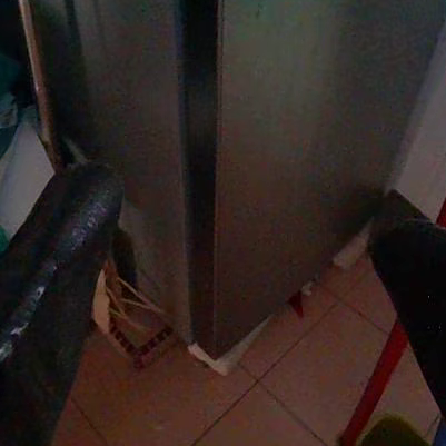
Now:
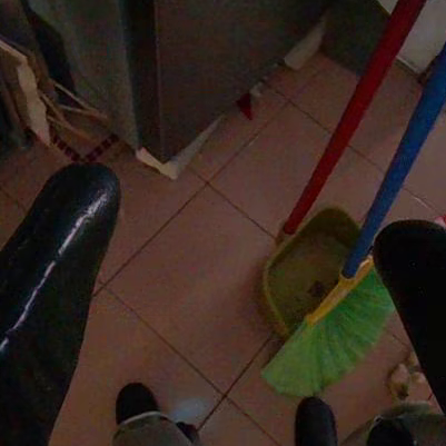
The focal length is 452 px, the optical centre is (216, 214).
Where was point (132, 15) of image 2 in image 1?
[195, 229]
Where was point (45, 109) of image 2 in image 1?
[108, 302]
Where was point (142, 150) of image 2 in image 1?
[195, 345]
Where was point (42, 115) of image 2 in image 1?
[105, 307]
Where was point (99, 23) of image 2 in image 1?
[166, 234]
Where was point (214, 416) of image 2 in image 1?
out of view
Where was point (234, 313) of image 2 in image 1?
out of view
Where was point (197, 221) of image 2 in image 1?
[247, 424]
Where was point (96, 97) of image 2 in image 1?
[156, 293]
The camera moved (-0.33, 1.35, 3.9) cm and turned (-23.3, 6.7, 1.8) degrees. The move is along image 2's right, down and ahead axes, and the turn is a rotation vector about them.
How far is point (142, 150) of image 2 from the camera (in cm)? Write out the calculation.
Same point in image 1: (195, 345)
Lens distortion: small
With the camera's turn undone = (195, 345) rotated by (23.3, -6.7, -1.8) degrees = (144, 159)
Shift in y = 159 − 150 = 9 px, too small to triangulate
Depth by eye ≈ 87.9 cm
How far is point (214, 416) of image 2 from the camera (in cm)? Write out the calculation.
Same point in image 1: out of view, so can't triangulate
Depth by eye ≈ 76.1 cm
